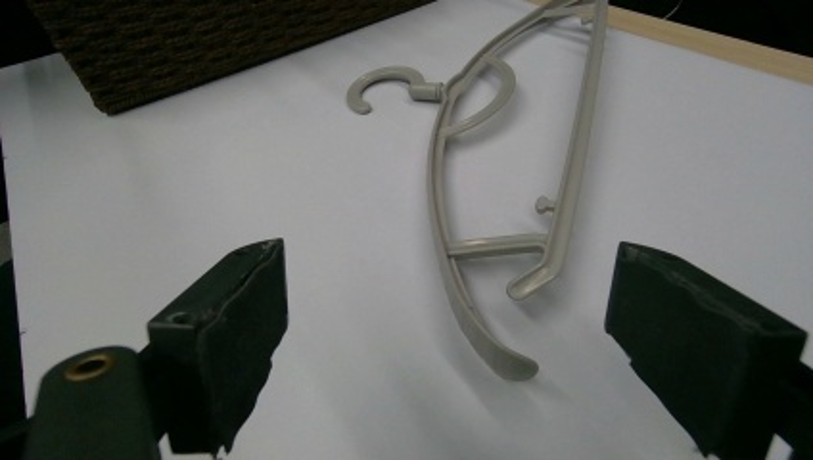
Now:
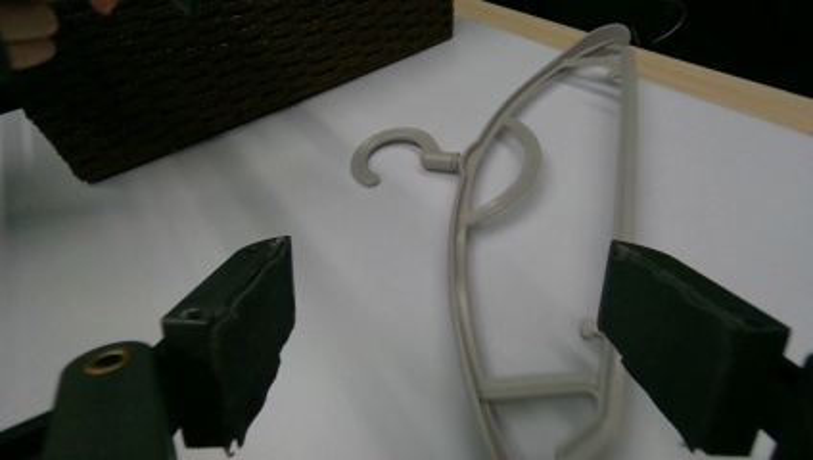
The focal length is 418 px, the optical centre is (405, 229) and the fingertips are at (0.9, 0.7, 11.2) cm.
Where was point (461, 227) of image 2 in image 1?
[440, 139]
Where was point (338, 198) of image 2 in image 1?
[333, 125]
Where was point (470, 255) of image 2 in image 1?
[448, 162]
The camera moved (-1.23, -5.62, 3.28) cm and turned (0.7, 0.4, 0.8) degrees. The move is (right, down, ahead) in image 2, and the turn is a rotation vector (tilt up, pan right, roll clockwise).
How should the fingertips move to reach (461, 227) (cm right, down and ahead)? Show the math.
Match in image 1: (440, 139)
Lens distortion: small
Corrected for the turn = (440, 139) rotated by (-0.7, -0.4, -0.8) degrees = (436, 144)
Disparity in y = 144 − 227 = -83 px
Pixels from centre = 144 − 229 = -85 px
Depth = (focal length × move down − pixels from centre × move ahead) / disparity = (418 × (-5.62) − (-85) × 3.28) / (-83) = (-2349.16 − (-278.8)) / (-83) = -2070.36 / (-83) = 24.9 cm
Right of the camera = (x − centre x) × depth / focal length = (461 − 405) × 24.9 / 418 = 3.3 cm
Down from the camera = (y − centre y) × depth / focal length = (227 − 229) × 24.9 / 418 = -0.1 cm
From the fingertips = (right, down, depth) − fingertips = (3.3, -0.1, 24.9) − (0.9, 0.7, 11.2) = (2.4, -0.8, 13.7) cm
Between the fingers? no
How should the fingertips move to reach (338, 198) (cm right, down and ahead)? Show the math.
Match in image 1: (333, 125)
Lens distortion: small
Corrected for the turn = (333, 125) rotated by (-0.7, -0.4, -0.8) degrees = (329, 131)
Disparity in y = 131 − 198 = -67 px
Pixels from centre = 131 − 229 = -98 px
Depth = (focal length × move down − pixels from centre × move ahead) / disparity = (418 × (-5.62) − (-98) × 3.28) / (-67) = (-2349.16 − (-321.44)) / (-67) = -2027.72 / (-67) = 30.3 cm
Right of the camera = (x − centre x) × depth / focal length = (338 − 405) × 30.3 / 418 = -4.9 cm
Down from the camera = (y − centre y) × depth / focal length = (198 − 229) × 30.3 / 418 = -2.2 cm
From the fingertips = (right, down, depth) − fingertips = (-4.9, -2.2, 30.3) − (0.9, 0.7, 11.2) = (-5.8, -2.9, 19.1) cm
Between the fingers? no
